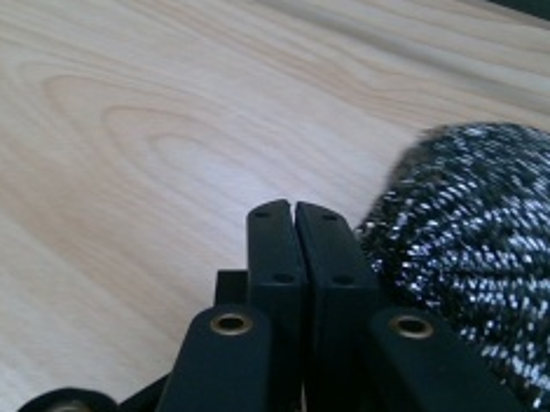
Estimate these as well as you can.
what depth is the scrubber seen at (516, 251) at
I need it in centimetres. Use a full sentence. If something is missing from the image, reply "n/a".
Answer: Seen from the camera, the scrubber seen at (516, 251) lies at a depth of 8.7 cm.
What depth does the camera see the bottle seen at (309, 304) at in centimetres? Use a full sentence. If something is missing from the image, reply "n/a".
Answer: n/a
